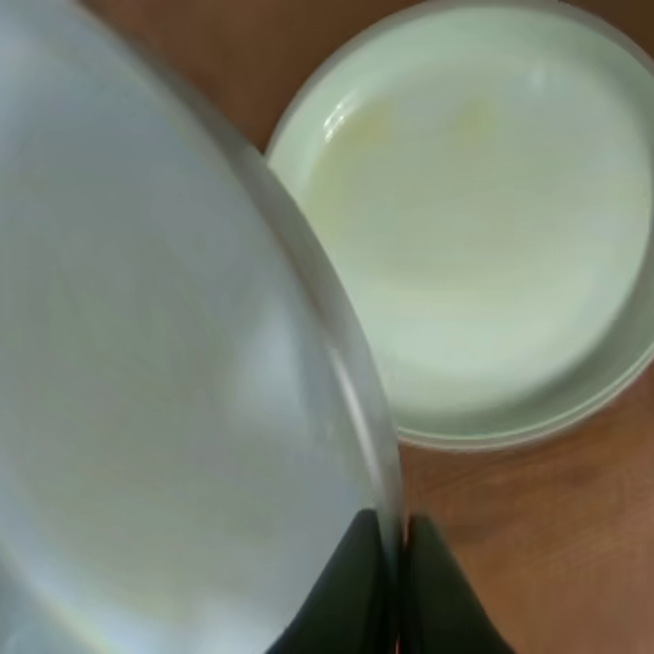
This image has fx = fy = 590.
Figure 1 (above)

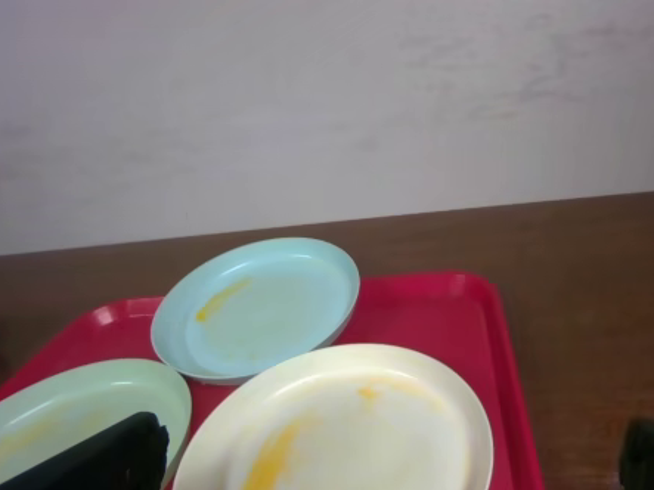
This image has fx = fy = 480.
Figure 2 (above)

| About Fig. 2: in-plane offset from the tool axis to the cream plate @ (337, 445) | Left by 0.035 metres / down by 0.162 metres. |
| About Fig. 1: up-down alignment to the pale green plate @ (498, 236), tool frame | Up by 0.001 metres. |
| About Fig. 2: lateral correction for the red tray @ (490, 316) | Right. |
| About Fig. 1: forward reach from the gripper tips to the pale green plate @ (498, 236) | 0.172 metres. |
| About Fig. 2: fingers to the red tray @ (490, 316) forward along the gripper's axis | 0.273 metres. |
